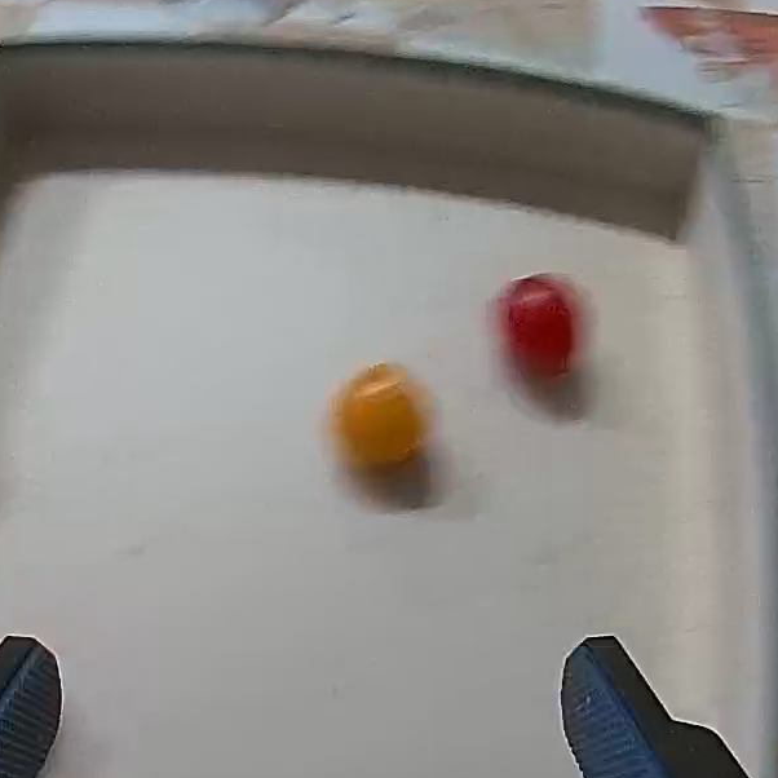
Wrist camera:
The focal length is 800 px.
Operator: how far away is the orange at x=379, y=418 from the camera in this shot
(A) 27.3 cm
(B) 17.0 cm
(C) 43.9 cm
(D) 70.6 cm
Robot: B
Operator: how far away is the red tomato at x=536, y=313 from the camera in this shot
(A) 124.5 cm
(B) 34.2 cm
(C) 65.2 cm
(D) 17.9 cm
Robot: D
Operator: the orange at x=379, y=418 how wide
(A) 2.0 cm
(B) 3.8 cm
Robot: A
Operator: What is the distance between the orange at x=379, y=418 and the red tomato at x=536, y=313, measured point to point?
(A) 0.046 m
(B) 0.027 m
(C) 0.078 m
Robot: A
